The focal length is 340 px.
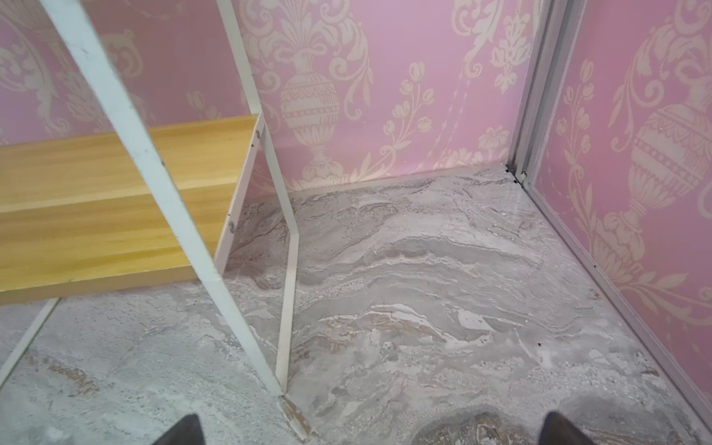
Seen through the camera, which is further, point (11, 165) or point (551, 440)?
point (11, 165)

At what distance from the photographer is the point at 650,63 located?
336 mm

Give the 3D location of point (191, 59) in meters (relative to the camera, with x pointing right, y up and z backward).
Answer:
(-0.202, 0.186, -0.438)

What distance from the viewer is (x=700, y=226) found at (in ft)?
0.979

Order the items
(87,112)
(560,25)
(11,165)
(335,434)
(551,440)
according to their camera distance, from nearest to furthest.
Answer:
(551,440) < (335,434) < (11,165) < (560,25) < (87,112)

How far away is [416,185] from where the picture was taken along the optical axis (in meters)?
0.517

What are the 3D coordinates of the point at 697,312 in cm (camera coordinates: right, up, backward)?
(31.9, -7.9, -30.3)

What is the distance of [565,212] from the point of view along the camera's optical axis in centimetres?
48.9

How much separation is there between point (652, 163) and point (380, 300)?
0.310 metres

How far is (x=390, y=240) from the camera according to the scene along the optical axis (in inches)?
17.12

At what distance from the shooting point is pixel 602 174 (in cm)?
41.0

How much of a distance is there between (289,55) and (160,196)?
0.334 metres

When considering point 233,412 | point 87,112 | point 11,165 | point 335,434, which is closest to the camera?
point 335,434

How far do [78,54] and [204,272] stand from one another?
0.355ft

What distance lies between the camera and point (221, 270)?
20.6cm

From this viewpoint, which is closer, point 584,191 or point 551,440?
point 551,440

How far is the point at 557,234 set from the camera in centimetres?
41.2

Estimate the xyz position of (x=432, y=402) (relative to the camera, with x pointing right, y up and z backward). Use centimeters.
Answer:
(6.6, -14.5, -28.3)

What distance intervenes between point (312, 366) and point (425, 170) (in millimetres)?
361

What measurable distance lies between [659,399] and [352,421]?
25.4cm

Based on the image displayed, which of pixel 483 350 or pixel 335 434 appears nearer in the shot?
pixel 335 434

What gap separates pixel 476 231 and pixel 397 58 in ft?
0.776

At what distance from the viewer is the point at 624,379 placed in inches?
11.00
